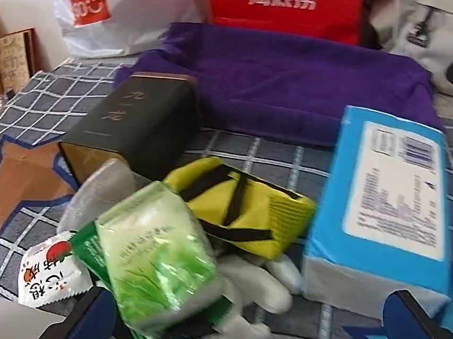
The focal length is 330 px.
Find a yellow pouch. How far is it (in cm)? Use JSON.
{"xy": [248, 209], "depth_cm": 22.4}
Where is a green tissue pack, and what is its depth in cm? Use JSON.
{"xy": [158, 262], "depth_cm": 16.1}
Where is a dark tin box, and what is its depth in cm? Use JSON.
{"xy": [136, 124], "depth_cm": 23.9}
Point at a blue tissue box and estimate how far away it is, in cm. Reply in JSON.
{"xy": [385, 209], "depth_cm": 18.8}
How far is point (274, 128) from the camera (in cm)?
30.7
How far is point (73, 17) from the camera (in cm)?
40.7
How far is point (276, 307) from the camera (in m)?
0.177
